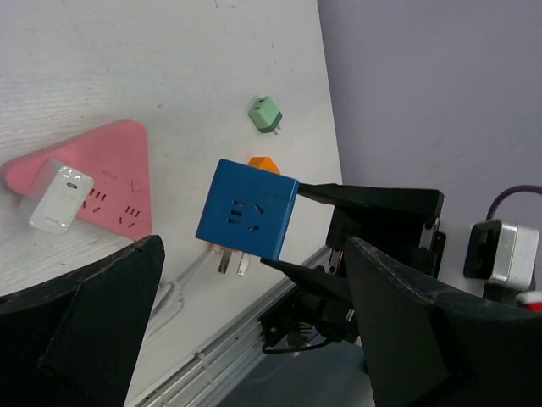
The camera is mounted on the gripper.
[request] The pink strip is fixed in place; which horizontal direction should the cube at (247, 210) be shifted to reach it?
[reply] left
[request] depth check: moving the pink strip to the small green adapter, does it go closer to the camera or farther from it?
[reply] farther
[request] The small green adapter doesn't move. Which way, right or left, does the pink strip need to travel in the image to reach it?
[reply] right
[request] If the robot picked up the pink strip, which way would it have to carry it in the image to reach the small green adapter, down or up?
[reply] up
